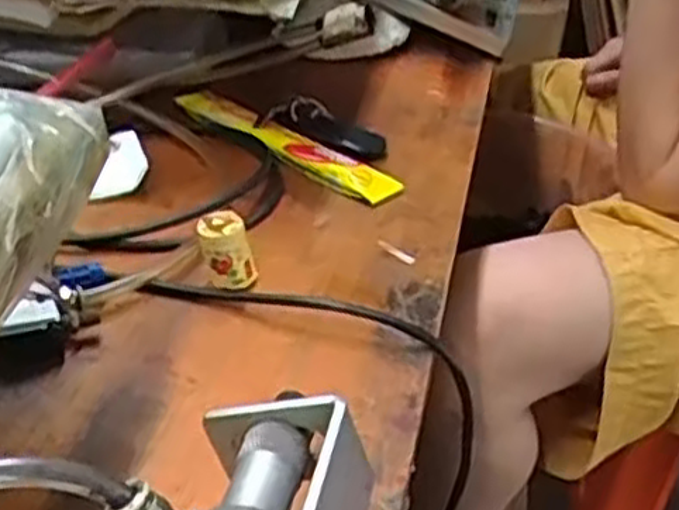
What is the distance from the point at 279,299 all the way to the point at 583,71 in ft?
2.506

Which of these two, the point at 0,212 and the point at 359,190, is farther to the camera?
the point at 359,190

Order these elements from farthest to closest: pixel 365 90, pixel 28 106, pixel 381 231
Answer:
pixel 365 90, pixel 381 231, pixel 28 106

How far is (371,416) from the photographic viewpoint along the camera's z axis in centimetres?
44.3

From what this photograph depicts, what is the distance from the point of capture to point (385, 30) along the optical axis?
825 mm

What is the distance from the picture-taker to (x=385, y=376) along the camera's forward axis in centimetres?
46.7

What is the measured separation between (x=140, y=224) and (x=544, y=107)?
2.526 ft

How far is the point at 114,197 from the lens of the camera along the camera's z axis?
23.60 inches

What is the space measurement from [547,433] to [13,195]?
0.671m

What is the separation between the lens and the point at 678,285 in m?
0.723

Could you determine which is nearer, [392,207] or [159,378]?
[159,378]

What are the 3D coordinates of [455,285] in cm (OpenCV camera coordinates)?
(8.6, 2.3, 71.3)

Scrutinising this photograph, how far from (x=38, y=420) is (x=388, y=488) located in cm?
16.4

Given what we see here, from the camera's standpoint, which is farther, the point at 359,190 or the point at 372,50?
the point at 372,50

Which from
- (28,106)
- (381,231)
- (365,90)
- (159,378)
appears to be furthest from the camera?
(365,90)

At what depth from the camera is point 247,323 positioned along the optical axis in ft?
1.640

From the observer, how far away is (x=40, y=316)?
0.464 metres

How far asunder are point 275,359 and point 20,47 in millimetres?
360

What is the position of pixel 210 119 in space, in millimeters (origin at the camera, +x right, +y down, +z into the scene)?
(-96, -101, 704)

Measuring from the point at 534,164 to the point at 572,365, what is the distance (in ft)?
1.659

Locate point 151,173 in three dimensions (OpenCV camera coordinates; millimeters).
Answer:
(-125, -54, 626)

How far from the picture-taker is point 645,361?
0.727 m

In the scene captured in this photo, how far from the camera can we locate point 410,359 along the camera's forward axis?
480 mm
